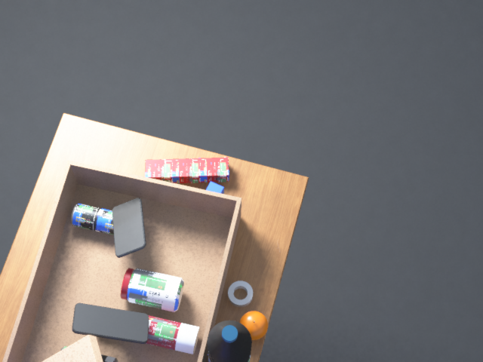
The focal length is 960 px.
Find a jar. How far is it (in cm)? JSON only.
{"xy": [152, 289], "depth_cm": 208.3}
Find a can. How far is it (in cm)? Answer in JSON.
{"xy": [93, 219], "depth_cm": 216.8}
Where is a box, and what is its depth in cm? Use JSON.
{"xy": [188, 170], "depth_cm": 223.2}
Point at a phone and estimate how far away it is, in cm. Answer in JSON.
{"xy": [110, 323], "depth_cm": 203.3}
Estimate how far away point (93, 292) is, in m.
2.156
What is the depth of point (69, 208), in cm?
222.2
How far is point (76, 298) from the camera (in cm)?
215.1
